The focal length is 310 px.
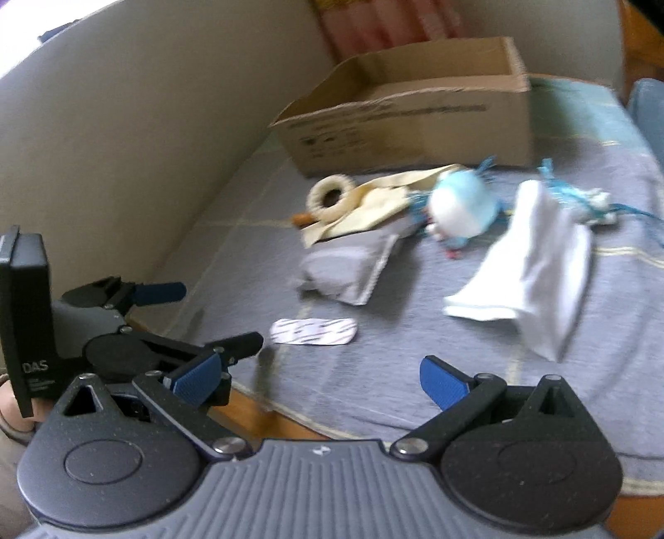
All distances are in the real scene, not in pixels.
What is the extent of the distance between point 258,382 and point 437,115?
0.253 meters

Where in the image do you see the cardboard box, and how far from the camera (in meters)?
(415, 120), 0.227 meters

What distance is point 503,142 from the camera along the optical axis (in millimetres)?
204

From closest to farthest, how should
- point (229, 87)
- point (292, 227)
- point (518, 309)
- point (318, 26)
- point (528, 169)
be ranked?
point (518, 309), point (528, 169), point (292, 227), point (229, 87), point (318, 26)

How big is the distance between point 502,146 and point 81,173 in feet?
1.475

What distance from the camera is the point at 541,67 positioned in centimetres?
64.6

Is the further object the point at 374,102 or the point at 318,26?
the point at 318,26

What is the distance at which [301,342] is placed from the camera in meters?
0.219

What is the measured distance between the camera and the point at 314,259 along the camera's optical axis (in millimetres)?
223

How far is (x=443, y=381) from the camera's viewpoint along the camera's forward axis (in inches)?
4.23

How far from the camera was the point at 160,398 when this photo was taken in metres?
0.072

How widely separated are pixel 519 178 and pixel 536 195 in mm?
83

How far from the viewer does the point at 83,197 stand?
0.931 feet

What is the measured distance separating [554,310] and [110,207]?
0.449m

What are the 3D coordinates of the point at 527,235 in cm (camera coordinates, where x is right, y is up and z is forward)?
(11.5, 2.7, 14.4)

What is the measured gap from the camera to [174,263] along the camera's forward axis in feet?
1.225

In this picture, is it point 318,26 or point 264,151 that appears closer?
point 264,151

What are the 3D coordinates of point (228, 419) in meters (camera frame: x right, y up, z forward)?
(-0.067, -0.098, 0.201)
